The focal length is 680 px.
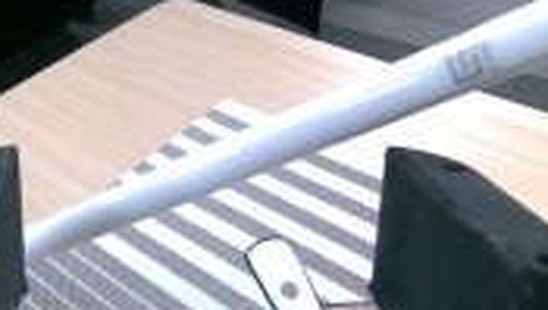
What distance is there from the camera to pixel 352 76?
495 mm

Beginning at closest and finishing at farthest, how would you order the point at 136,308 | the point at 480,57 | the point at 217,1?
the point at 480,57
the point at 136,308
the point at 217,1

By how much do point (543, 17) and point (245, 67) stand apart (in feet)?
1.375

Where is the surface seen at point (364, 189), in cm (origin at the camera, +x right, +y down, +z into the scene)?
(4.9, 1.9, 40.2)

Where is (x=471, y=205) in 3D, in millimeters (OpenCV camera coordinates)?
(24, 6, 90)

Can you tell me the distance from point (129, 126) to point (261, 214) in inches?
4.97

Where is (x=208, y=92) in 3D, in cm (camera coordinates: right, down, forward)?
(-4.8, -4.5, 48.6)

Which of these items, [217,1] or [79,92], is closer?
[79,92]

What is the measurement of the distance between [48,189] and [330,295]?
185mm

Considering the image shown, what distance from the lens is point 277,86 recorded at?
48.9 cm

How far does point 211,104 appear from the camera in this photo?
474mm

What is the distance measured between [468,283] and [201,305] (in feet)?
0.874

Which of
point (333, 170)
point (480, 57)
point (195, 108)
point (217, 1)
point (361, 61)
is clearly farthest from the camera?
point (217, 1)

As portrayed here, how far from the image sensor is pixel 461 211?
0.291ft

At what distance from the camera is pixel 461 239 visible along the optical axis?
0.286 feet

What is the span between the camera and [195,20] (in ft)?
1.872

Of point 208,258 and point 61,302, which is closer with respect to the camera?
point 61,302

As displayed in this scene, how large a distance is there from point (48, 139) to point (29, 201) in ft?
0.205

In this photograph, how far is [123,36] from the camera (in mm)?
558

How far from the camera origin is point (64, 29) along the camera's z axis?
161.3 centimetres

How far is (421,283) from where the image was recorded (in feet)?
0.315

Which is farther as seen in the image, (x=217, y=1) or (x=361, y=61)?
(x=217, y=1)

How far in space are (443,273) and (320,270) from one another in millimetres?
267
